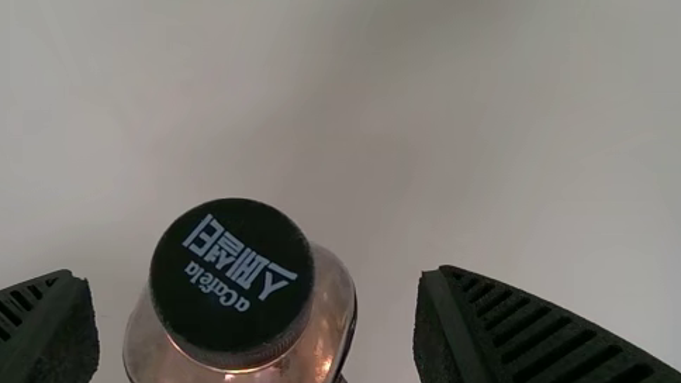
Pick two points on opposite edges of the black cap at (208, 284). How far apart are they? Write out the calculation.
Physical span ≈ 3.6 cm
Endpoints: (149, 284), (313, 284)
Span in pixels = 313 − 149 = 164 px
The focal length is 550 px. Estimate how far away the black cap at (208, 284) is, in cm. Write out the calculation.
Depth = focal length × physical span ÷ span in pixels = 550 × 3.6 ÷ 164 = 12.1 cm
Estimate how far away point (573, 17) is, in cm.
38.0
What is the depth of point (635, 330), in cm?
30.0
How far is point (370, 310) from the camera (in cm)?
29.7
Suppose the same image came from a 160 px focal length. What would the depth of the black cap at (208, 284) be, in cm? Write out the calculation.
Depth = focal length × physical span ÷ span in pixels = 160 × 3.6 ÷ 164 = 3.5 cm
